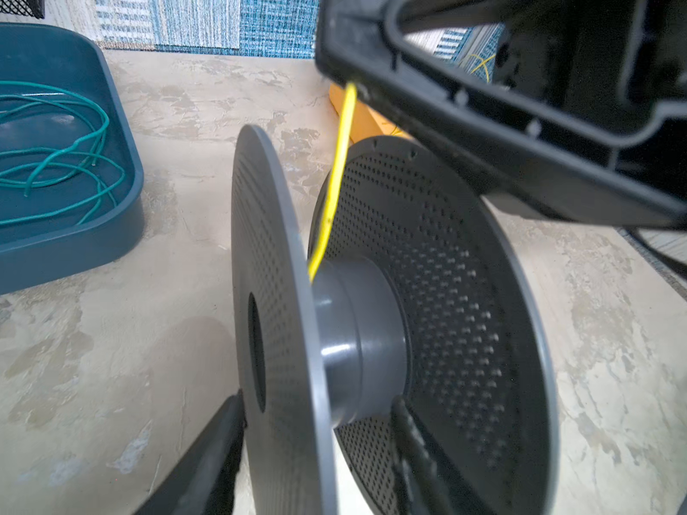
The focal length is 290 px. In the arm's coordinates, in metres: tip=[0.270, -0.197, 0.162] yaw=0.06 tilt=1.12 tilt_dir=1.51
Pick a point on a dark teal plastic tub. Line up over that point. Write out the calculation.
Dark teal plastic tub: pixel (25, 254)
Where the gripper would land: (263, 450)
Gap right in the image ≈ -0.165 m
Gap up in the image ≈ 0.092 m
Image right, in the arm's axes = (cos(yaw), sin(yaw)) = (cos(0.06), sin(0.06)) = (0.998, 0.060)
Image up, in the arm's axes = (-sin(yaw), cos(yaw)) = (-0.060, 0.998)
Move = gap right × image right + gap up × image up = -0.165 × (0.998, 0.060) + 0.092 × (-0.060, 0.998) = (-0.170, 0.082) m
Goal = tip + move = (0.270, -0.197) + (-0.170, 0.082) = (0.100, -0.115) m
Distance to move = √((-0.170)² + 0.082²) = 0.189 m
Lined up before moving (within 0.02 m)? 0.189 ≥ 0.02, so no
